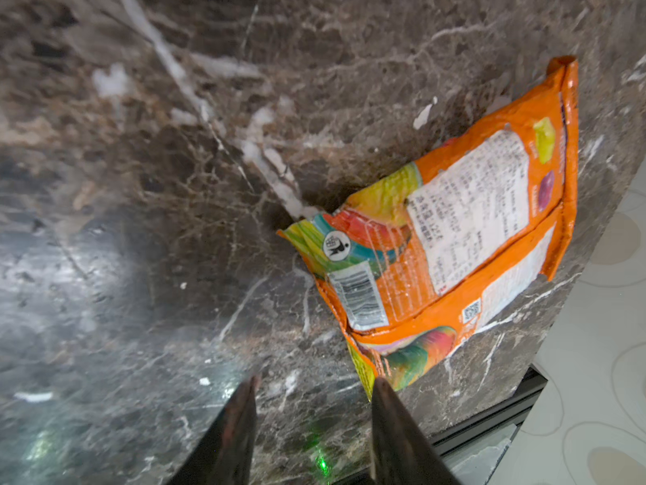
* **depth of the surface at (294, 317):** 131 mm
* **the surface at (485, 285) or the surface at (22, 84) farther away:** the surface at (485, 285)
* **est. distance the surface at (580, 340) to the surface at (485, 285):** 317 mm
